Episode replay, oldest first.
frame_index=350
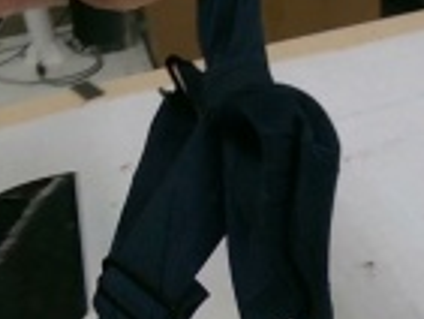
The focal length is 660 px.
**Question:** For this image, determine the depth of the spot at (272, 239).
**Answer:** That's 11cm.

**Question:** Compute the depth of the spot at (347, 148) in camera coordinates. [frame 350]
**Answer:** Approximately 47cm.

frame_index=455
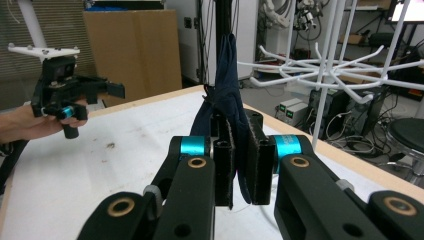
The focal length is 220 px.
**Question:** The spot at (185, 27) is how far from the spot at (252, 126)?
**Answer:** About 248cm apart.

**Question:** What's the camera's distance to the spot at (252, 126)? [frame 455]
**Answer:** I'd say 9cm.

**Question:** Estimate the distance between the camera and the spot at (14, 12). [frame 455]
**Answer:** Looks like 192cm.

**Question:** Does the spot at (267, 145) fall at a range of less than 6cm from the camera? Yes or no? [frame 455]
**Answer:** No

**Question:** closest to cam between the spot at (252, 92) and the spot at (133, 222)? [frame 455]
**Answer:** The spot at (133, 222), I think.

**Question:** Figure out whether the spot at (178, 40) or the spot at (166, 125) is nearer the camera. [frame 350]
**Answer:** The spot at (166, 125).

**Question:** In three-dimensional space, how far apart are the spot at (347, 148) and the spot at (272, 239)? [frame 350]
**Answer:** Estimated: 37cm.

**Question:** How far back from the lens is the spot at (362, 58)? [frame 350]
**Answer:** I'd estimate 61cm.

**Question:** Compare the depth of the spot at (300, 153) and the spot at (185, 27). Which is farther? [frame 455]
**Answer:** The spot at (185, 27) is further.

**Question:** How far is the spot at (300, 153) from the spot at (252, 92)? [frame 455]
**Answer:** That's roughly 256cm.

